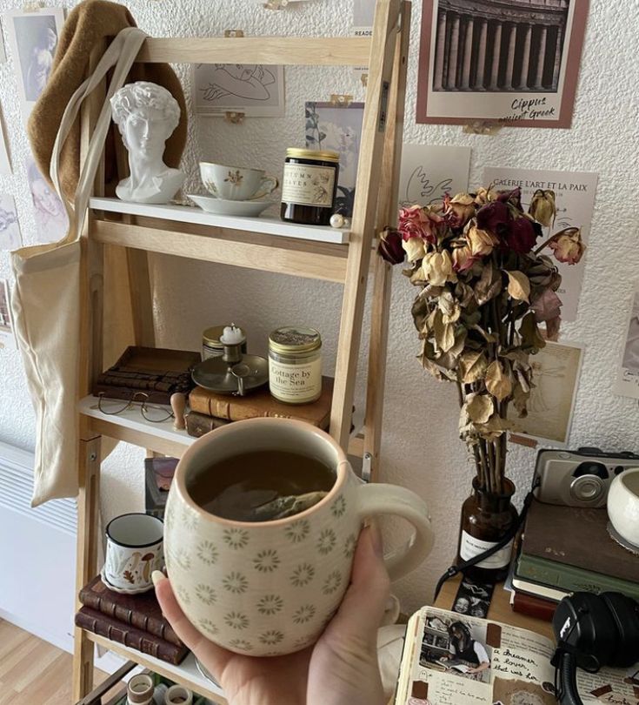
Prompt: Range to the brown leather book at column 262, row 405?
Response: 48.9 inches

Prompt: How far off is the postcard on wall at column 567, row 217 from whoever took this picture?
Response: 47.0 inches

Prompt: How far off is the point at column 521, row 67 from whoever took this picture?
Response: 45.8 inches

Prompt: What's the distance to the amber glass vase from the camera position?
Response: 46.9 inches

Prompt: distance from camera to the canvas tote bag?
Response: 51.5 inches

